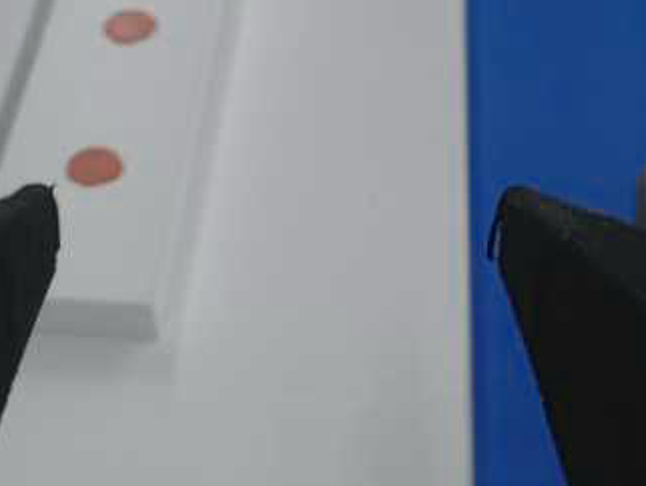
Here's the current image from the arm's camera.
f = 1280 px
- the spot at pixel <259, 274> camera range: 37 cm
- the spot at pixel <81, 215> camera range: 36 cm
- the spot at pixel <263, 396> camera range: 34 cm
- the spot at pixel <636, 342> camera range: 12 cm
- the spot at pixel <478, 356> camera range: 35 cm
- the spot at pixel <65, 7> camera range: 42 cm
